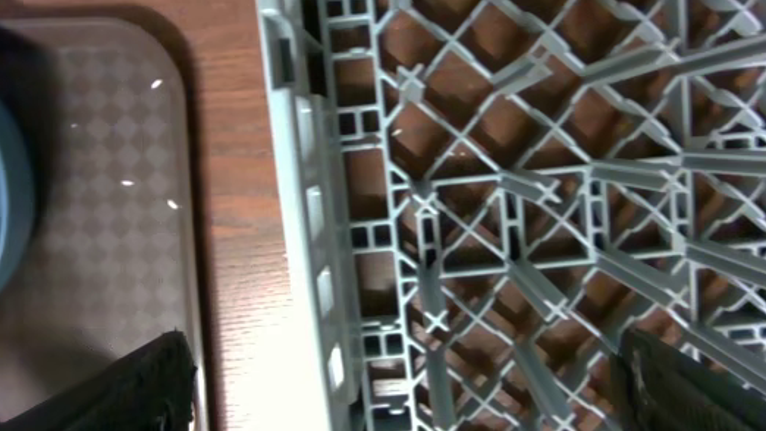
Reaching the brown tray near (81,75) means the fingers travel 192 mm left, 19 mm up and 219 mm forward.
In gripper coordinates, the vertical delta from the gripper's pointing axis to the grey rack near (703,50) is 39 mm up.
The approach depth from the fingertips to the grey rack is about 185 mm.
